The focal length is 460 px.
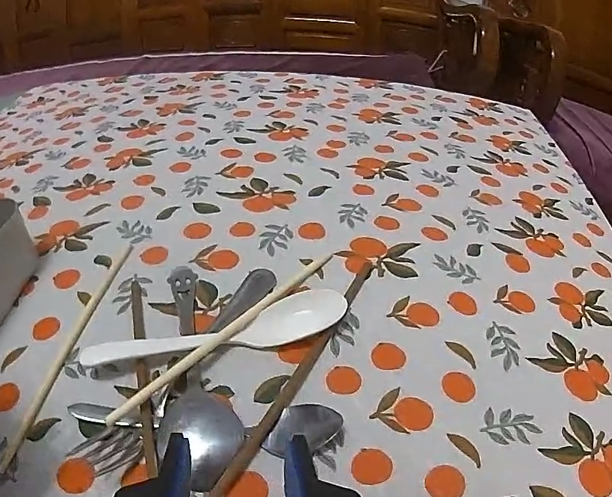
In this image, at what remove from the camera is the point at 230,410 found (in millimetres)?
221

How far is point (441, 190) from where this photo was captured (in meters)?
0.420

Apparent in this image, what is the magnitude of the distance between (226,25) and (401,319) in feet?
3.987

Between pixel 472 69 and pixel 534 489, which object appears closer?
pixel 534 489

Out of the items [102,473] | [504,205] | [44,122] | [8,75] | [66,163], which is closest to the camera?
[102,473]

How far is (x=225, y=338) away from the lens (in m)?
0.260

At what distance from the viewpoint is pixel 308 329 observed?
0.855 ft

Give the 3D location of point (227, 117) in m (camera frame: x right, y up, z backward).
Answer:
(-0.089, 0.160, -0.537)

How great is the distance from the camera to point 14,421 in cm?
20.9

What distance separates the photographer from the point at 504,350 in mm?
272

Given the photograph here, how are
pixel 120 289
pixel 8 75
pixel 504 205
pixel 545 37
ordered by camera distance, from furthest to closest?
pixel 8 75 → pixel 545 37 → pixel 504 205 → pixel 120 289

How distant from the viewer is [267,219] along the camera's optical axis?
1.202 ft

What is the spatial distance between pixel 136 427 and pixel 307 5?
4.137ft

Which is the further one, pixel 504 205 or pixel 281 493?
pixel 504 205

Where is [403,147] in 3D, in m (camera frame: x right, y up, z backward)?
(0.106, 0.111, -0.486)

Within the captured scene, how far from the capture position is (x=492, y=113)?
2.018 feet

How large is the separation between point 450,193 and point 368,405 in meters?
0.247

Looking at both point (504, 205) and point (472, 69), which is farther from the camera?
point (472, 69)

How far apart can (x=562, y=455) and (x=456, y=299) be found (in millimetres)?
127

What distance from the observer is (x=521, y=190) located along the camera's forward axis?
44.0 cm

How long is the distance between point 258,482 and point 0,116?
28.38 inches

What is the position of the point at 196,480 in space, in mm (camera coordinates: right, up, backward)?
(-51, -110, -195)

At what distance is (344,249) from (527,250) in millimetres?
160
